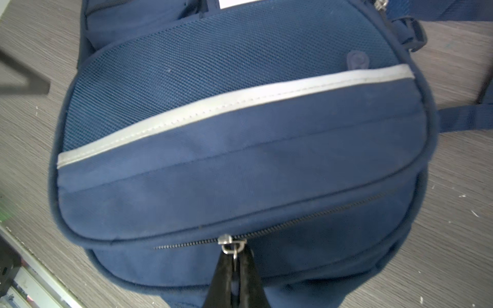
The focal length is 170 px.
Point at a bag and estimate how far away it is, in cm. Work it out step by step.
Location: (249, 121)
Edges: (53, 154), (432, 154)
Size in pixels = 432 − 53 = 379 px
True size ≈ 22.3 cm
Distance = focal length × true size ÷ size in pixels = 170 × 22.3 ÷ 379 = 10.0 cm
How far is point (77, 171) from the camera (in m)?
0.10
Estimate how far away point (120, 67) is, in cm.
12.2
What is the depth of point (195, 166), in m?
0.09
